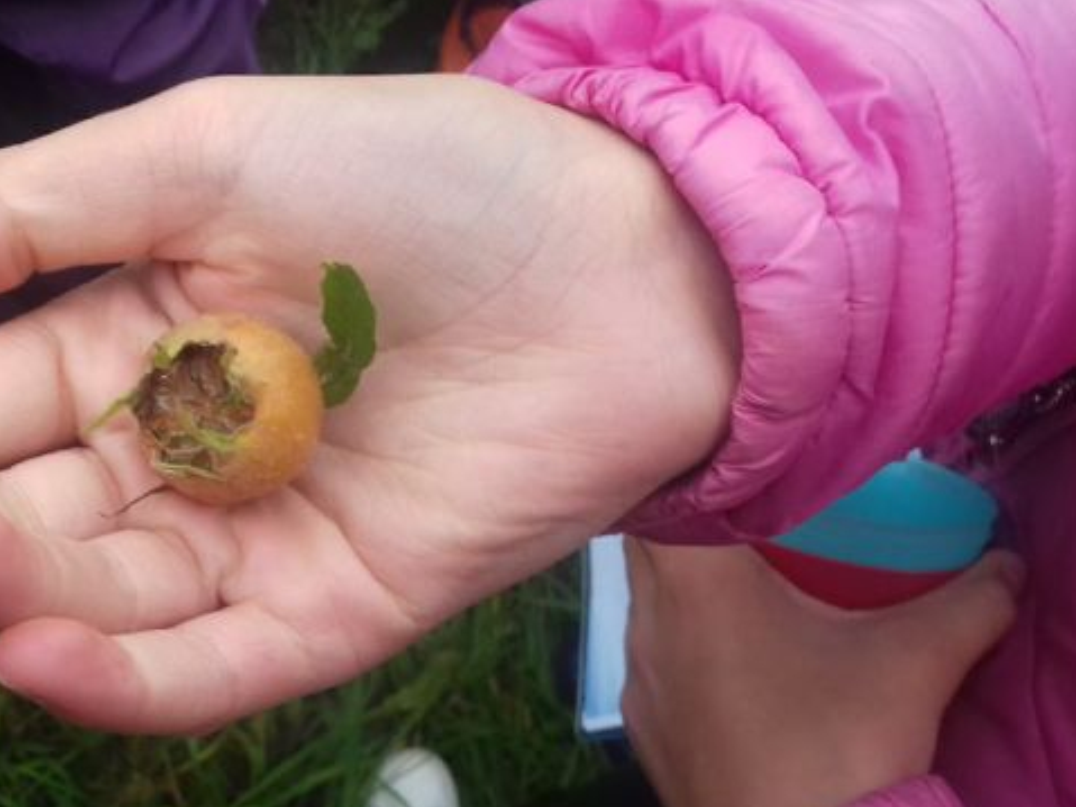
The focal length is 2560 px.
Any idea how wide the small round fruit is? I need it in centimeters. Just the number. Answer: 3.0
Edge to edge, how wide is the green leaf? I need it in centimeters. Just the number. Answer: 0.8
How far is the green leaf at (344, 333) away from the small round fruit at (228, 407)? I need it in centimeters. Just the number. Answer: 2.2
